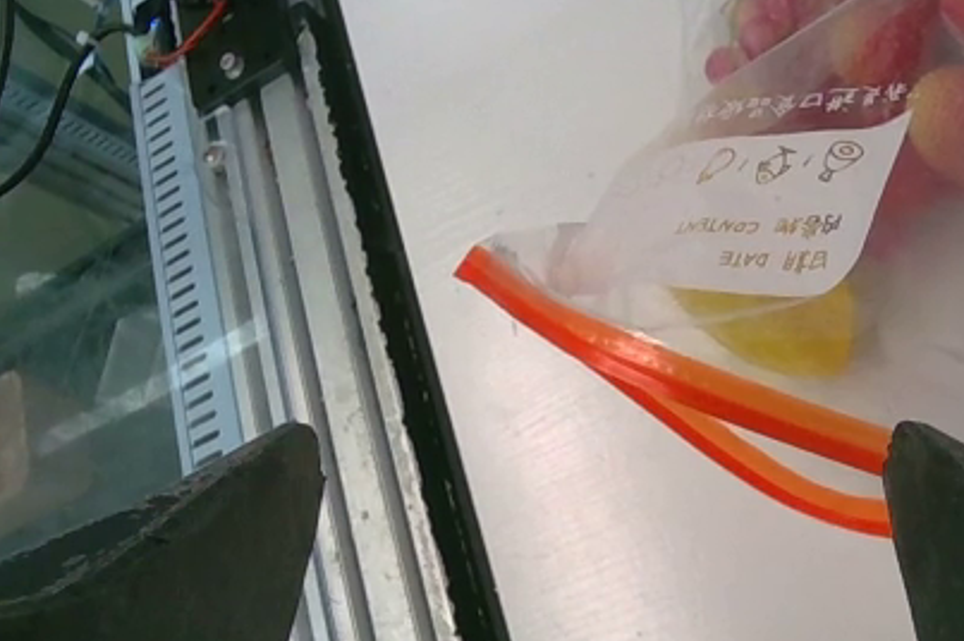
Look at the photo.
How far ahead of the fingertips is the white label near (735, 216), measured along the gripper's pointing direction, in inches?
3.9 in.
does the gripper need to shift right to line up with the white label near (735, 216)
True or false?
True.
